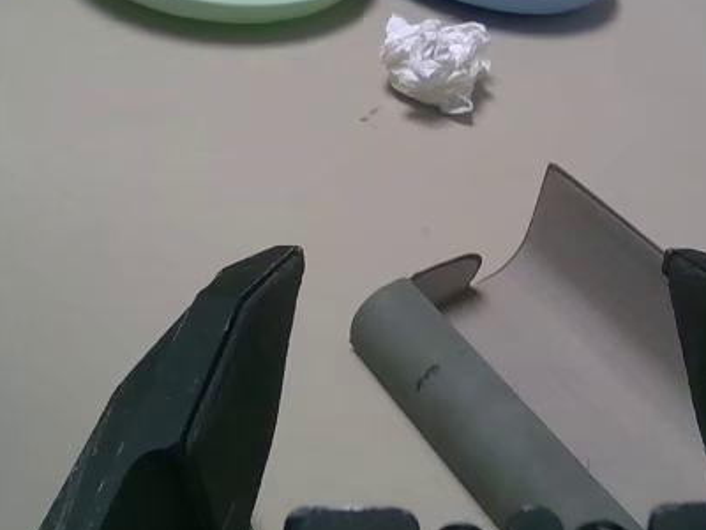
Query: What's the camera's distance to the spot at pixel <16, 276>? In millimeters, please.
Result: 243mm
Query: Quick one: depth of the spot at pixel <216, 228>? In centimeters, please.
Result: 27.1cm
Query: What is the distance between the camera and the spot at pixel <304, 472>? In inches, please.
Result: 8.2in
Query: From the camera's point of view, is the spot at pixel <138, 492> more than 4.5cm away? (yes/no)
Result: yes
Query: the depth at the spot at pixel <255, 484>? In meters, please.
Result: 0.101m
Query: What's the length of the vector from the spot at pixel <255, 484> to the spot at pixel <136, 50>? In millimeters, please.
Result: 296mm
